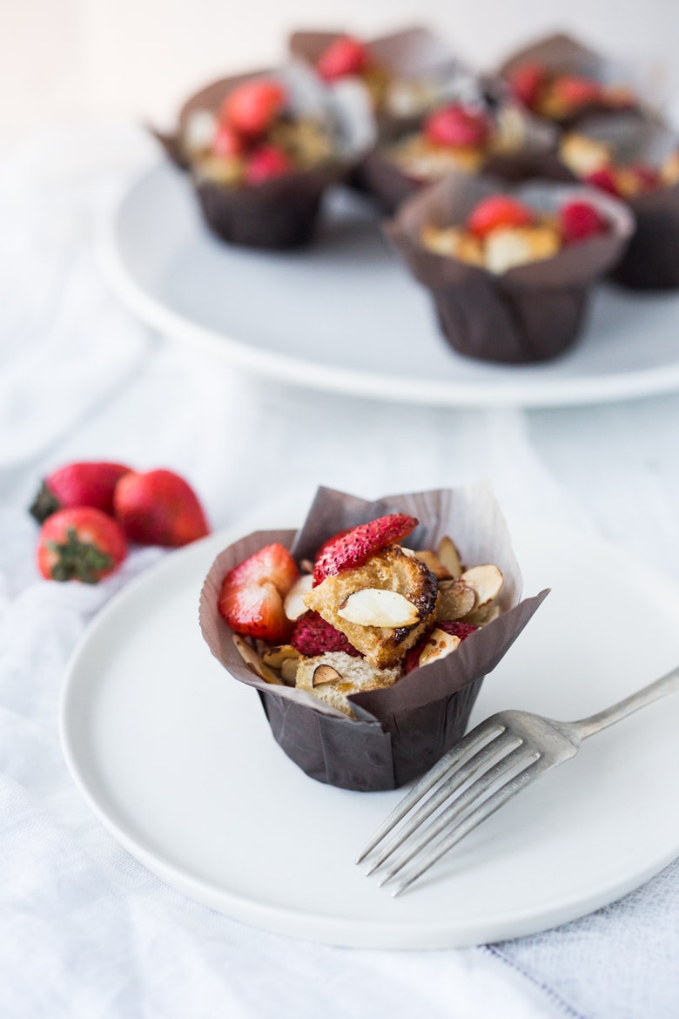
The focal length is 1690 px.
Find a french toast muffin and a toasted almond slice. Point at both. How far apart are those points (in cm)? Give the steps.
French toast muffin: pixel (367, 627), depth ≈ 40.0 cm
Toasted almond slice: pixel (378, 609), depth ≈ 39.9 cm
Offset in the image plane ≈ 0.5 cm
Depth offset = 40.0 − 39.9 = 0.1 cm
Straight-line distance = √(offset in the image plane² + depth offset²) = √(0.5² + 0.1²) = 0.5 cm
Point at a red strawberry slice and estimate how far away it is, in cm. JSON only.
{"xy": [360, 544], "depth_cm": 40.9}
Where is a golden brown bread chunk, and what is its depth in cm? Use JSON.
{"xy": [383, 579], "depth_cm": 40.7}
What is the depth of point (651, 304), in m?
0.66
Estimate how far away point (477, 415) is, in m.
0.59
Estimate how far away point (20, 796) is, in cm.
40.6
